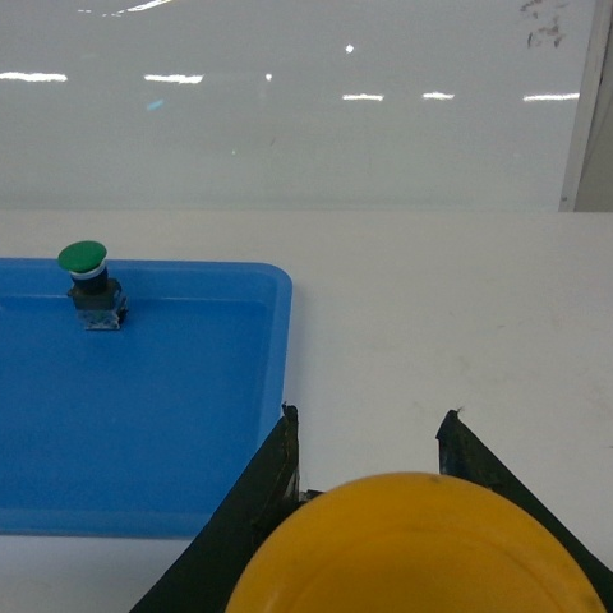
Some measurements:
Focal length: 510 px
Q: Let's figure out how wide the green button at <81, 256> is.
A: Looks like 3.8 centimetres.
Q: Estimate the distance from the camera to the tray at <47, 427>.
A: I'd say 38.0 centimetres.
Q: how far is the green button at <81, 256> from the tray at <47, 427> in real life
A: It's about 13.5 centimetres.
